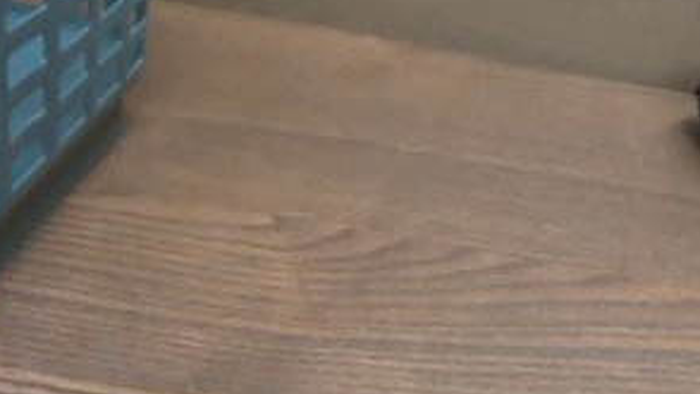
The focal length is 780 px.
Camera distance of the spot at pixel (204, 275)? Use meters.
0.365 m
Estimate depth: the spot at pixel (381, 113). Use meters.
0.511 m
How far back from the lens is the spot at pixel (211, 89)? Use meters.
0.514 m
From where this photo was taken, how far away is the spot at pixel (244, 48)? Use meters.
0.571 m
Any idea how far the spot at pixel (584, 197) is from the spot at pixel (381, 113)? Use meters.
0.144 m
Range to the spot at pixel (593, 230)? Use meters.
0.418 m
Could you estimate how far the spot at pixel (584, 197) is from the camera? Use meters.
0.448 m
